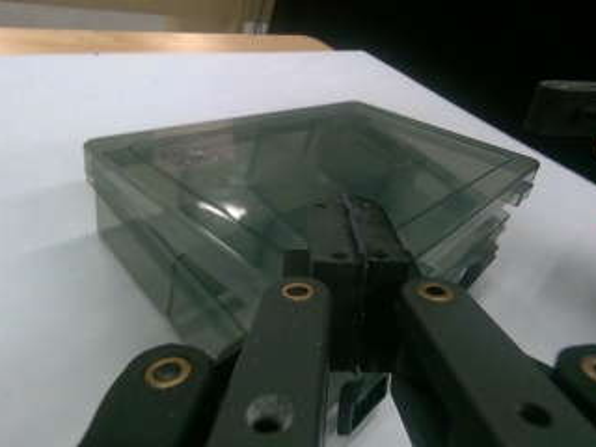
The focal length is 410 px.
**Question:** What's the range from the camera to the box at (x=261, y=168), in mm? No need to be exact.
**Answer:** 204 mm.

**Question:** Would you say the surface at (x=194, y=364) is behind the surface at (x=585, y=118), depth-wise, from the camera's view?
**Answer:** No.

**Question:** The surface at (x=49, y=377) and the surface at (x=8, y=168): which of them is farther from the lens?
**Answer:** The surface at (x=8, y=168).

